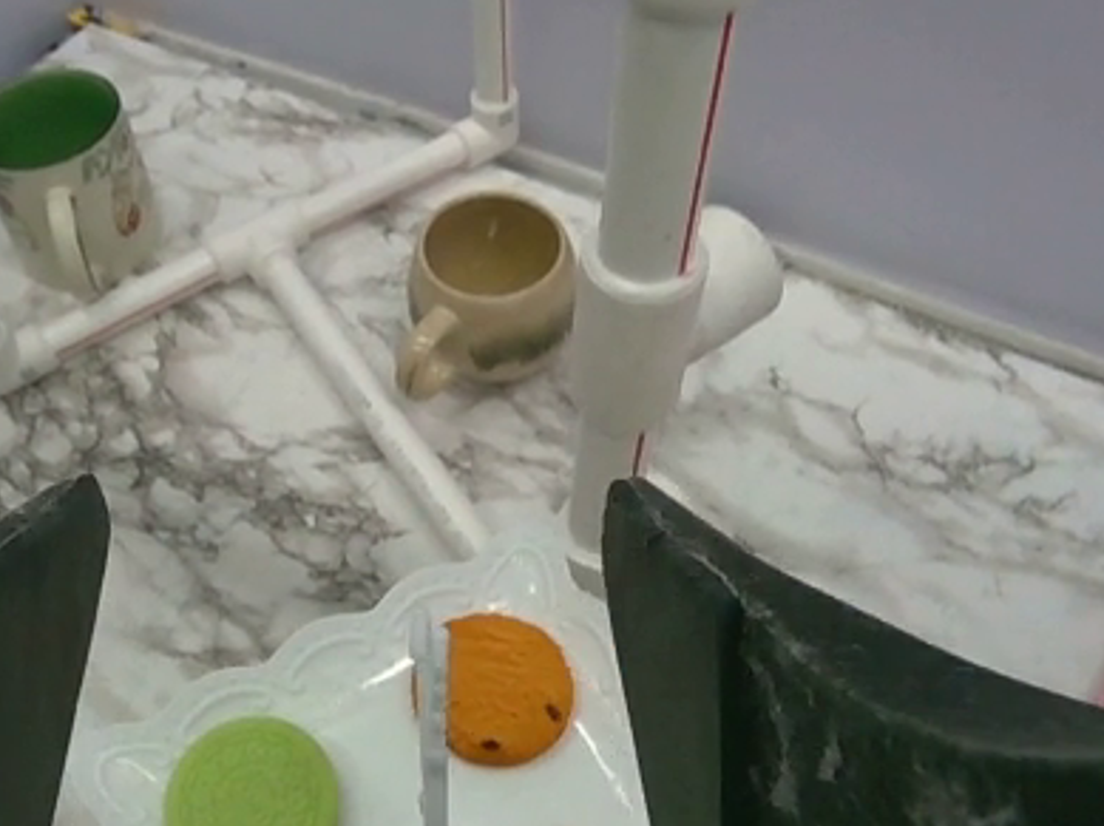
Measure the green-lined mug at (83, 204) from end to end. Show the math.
True size ≈ 14.6 cm
Edge pixels: (21, 80), (120, 278)
Apparent size = √((120 − 21)² + (278 − 80)²) = 221 px
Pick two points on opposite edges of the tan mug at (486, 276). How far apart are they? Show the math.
True size ≈ 11.1 cm
Edge pixels: (486, 194), (486, 381)
Apparent size = 381 − 194 = 187 px
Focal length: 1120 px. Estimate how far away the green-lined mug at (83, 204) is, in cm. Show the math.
Distance = focal length × true size ÷ apparent size = 1120 × 14.6 ÷ 221 = 74.0 cm
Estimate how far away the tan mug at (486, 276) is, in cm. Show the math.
Distance = focal length × true size ÷ apparent size = 1120 × 11.1 ÷ 187 = 66.5 cm
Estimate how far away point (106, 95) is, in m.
0.723
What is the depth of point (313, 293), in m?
0.711
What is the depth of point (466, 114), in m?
0.833
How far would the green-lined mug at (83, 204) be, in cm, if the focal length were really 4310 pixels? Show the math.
Distance = focal length × true size ÷ apparent size = 4310 × 14.6 ÷ 221 = 284.7 cm
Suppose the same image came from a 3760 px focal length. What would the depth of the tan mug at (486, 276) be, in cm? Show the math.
Distance = focal length × true size ÷ apparent size = 3760 × 11.1 ÷ 187 = 223.2 cm
